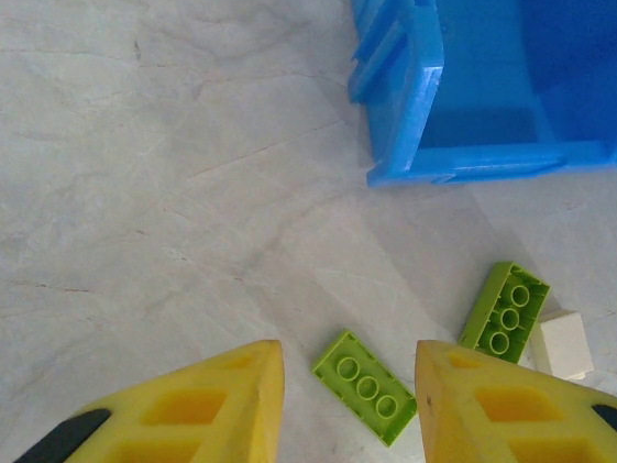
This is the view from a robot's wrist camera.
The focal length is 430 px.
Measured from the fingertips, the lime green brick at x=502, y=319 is 19.6 centimetres away.
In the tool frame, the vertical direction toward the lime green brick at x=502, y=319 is down.
